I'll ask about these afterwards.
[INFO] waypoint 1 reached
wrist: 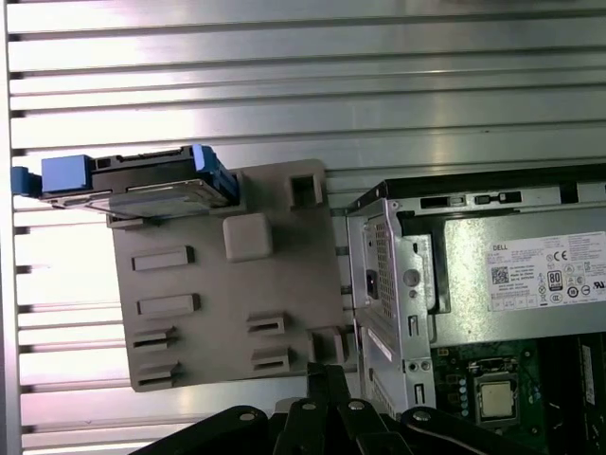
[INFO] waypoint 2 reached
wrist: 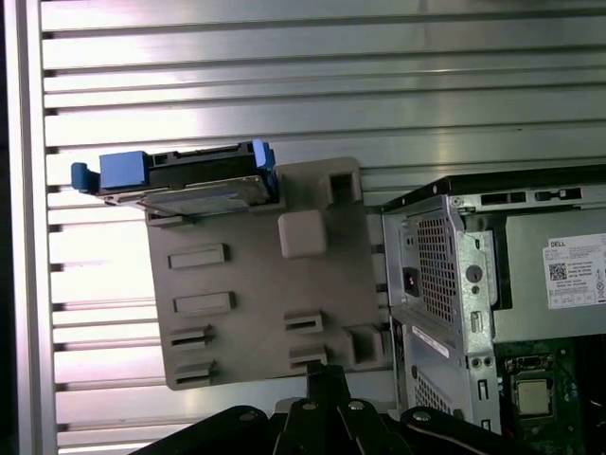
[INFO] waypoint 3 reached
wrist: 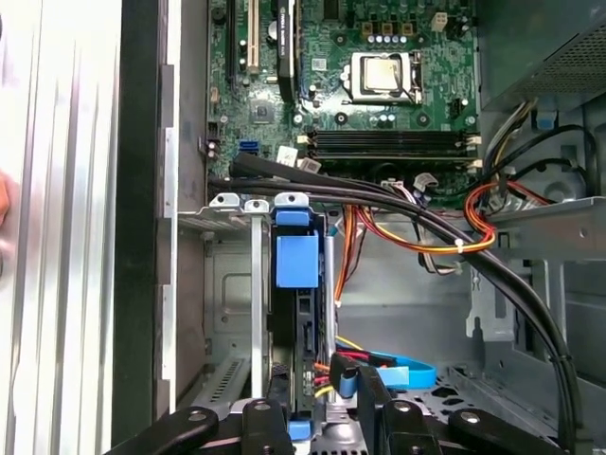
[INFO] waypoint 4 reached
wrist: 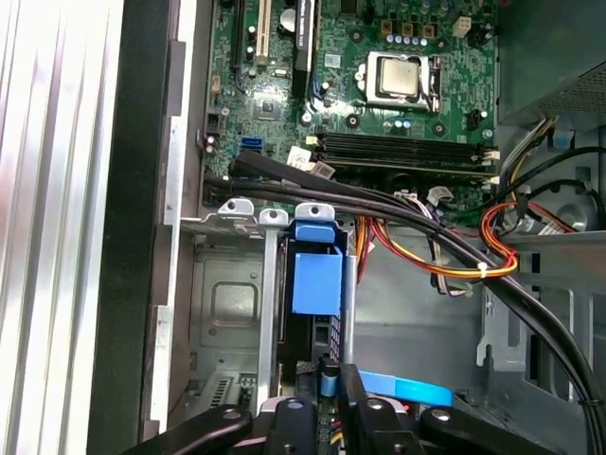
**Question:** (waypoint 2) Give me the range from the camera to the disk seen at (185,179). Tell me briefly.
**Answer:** Close to 22.6cm.

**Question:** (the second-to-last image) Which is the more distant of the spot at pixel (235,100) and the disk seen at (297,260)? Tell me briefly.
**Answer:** the spot at pixel (235,100)

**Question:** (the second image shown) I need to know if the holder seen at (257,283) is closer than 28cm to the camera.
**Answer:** No

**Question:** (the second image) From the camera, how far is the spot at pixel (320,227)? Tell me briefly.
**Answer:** 23.6cm, roughly.

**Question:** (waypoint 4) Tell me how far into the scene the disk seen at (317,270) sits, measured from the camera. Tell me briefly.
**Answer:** 16.2cm from the camera.

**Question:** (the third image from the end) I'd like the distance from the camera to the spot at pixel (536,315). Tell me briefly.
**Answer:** Close to 22.4cm.

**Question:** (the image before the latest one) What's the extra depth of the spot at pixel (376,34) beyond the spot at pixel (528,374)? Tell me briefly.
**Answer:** About 7.0cm further away.

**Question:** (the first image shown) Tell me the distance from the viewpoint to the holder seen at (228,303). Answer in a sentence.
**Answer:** It's roughly 37.0cm from the lens.

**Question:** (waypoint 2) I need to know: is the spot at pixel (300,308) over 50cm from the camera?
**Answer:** No

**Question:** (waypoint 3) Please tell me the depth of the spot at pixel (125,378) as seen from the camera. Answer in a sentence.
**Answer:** It's 16.8cm away.

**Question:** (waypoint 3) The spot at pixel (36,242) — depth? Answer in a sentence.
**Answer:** It's about 34.4cm away.

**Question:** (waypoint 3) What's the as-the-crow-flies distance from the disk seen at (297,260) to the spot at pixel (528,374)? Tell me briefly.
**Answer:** Approximately 20.6cm.

